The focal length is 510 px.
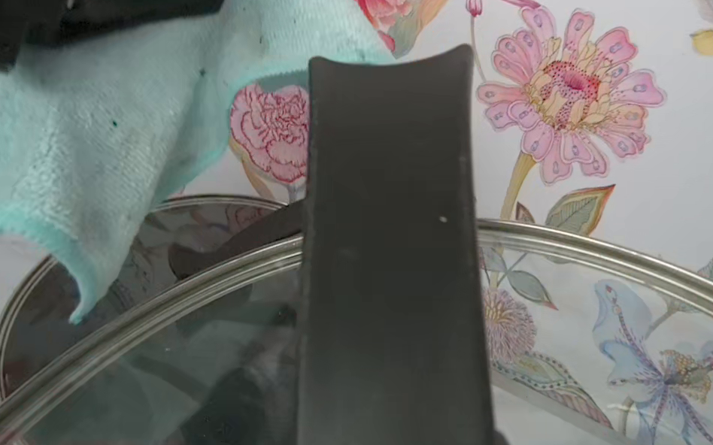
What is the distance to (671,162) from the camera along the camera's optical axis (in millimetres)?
412

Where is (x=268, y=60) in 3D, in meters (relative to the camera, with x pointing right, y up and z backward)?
(-0.038, 0.068, -0.222)

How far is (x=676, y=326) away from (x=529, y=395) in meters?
0.16

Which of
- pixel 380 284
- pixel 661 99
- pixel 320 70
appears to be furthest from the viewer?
pixel 661 99

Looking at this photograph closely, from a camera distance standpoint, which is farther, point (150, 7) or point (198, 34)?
point (198, 34)

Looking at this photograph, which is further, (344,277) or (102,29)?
(102,29)

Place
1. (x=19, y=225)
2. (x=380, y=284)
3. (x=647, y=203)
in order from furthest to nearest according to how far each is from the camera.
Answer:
(x=647, y=203) > (x=19, y=225) > (x=380, y=284)

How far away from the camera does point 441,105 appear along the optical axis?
98mm

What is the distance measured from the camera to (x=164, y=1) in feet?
0.68

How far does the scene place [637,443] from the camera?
52.8 cm

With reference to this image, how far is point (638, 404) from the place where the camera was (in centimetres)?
53.4

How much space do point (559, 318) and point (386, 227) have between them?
0.50 meters

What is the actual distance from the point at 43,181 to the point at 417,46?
0.36 m

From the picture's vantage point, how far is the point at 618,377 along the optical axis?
1.749ft

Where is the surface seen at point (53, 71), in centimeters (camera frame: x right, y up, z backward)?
(-10.9, 5.2, -18.8)

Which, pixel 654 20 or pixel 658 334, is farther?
pixel 658 334

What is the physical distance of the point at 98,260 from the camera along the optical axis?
206mm

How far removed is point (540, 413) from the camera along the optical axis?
0.53m

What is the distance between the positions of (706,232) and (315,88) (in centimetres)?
45.5

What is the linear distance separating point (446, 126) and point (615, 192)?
0.41 m

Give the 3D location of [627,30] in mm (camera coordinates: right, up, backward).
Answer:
(220, 146, -381)

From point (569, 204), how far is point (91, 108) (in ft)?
1.35

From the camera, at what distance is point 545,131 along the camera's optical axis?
17.67 inches
